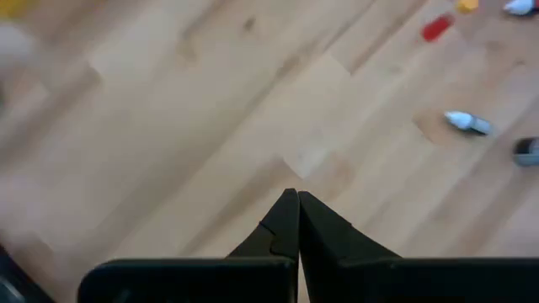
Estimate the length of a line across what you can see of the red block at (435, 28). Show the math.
True size ≈ 4.6 cm
Edge pixels: (423, 38), (452, 16)
Apparent size = √((452 - 423)² + (38 - 16)²) = 36 px
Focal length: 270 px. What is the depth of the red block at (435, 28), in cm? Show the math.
Depth = focal length × true size / apparent size = 270 × 4.6 / 36 = 34.5 cm
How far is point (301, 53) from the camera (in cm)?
31.7
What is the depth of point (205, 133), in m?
0.307
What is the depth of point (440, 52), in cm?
32.8
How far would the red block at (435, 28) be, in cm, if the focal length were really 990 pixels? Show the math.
Depth = focal length × true size / apparent size = 990 × 4.6 / 36 = 126.5 cm
